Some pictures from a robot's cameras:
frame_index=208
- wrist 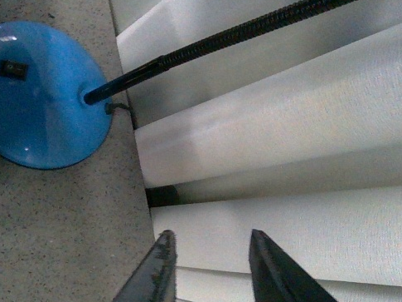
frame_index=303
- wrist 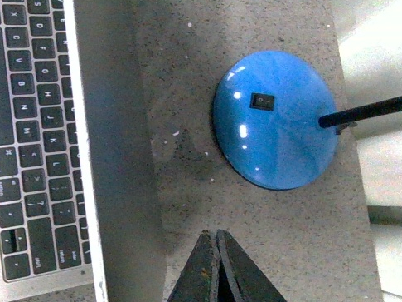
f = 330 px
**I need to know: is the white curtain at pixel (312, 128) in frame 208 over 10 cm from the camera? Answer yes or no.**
Yes

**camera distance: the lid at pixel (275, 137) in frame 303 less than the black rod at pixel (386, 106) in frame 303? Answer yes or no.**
No

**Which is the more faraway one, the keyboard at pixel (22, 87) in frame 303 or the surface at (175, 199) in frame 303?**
The surface at (175, 199) in frame 303

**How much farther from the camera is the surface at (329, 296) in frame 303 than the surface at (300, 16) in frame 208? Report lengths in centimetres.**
16.1 cm

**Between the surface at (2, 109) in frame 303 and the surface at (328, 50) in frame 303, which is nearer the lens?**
The surface at (2, 109) in frame 303

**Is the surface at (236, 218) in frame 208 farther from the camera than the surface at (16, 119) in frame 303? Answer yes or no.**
Yes

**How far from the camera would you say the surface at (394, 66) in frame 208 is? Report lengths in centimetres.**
19.1 cm

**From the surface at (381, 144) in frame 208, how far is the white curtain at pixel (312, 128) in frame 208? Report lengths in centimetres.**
4.3 cm

